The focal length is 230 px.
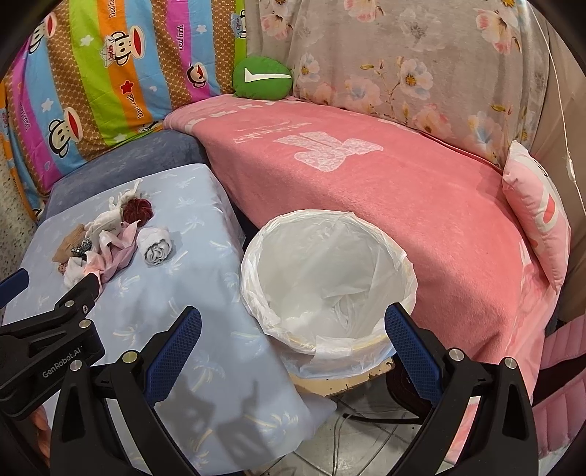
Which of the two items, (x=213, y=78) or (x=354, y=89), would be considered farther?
(x=213, y=78)

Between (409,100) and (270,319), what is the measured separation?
95.9 centimetres

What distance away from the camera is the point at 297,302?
19.82 inches

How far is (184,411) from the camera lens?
17.4cm

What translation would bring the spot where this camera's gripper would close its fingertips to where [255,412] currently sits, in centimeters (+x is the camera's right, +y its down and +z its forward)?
(-4.1, 13.2, 5.5)

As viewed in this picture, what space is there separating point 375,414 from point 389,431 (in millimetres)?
109

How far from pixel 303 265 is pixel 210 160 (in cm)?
54.9

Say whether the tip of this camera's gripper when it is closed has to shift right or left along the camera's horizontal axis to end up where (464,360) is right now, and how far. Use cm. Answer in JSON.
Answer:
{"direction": "right", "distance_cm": 5.9}

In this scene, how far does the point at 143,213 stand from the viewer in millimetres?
372

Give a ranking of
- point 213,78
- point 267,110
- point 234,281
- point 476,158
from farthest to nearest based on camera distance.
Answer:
point 213,78, point 267,110, point 476,158, point 234,281

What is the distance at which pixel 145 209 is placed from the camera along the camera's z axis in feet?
1.265

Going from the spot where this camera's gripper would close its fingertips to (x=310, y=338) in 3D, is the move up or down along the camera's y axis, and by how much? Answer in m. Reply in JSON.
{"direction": "down", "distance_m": 0.063}

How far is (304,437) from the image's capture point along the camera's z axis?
0.175 m

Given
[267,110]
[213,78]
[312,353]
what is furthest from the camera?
[213,78]

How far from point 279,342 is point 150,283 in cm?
20.8

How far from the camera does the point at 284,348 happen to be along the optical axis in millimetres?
243

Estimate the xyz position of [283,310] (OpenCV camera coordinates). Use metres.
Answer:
(-0.023, 0.131, 0.456)

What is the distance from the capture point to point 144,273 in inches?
11.65

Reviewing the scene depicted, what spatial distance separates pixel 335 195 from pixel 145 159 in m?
0.716

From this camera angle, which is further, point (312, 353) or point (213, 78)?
point (213, 78)

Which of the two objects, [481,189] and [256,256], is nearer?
[256,256]

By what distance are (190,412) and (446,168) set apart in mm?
763

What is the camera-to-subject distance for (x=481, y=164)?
23.42 inches

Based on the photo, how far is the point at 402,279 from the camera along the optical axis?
30.5cm

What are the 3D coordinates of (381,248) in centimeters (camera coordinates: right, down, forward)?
(14.5, 0.2, 35.7)

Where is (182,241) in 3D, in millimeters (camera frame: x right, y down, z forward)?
(-189, -9, 351)

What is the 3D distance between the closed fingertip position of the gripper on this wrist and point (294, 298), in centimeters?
37.3
